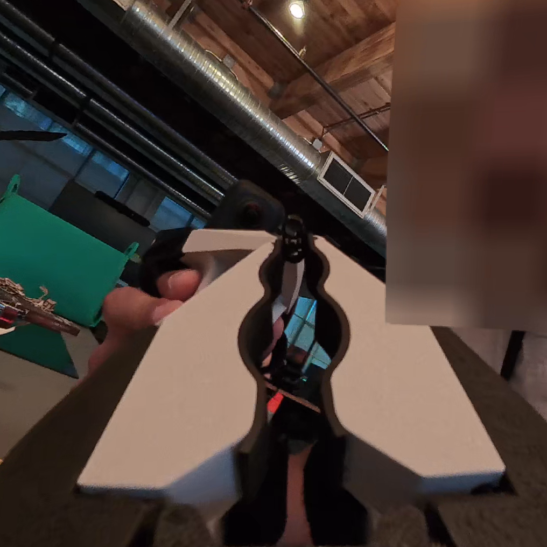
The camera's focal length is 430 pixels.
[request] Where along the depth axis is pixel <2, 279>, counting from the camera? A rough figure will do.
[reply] 122 cm.
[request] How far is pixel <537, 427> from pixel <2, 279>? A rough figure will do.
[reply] 138 cm.
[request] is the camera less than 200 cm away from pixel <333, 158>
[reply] Nope.
